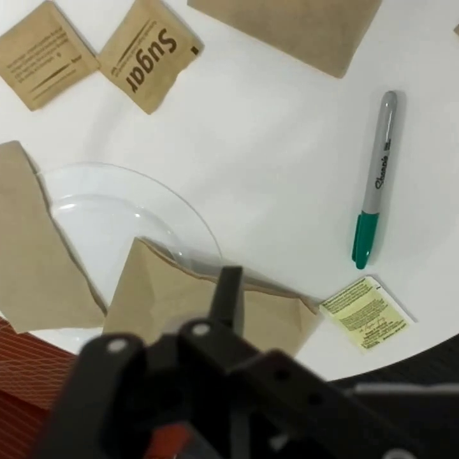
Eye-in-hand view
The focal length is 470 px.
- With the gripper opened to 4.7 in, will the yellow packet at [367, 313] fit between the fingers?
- Yes.
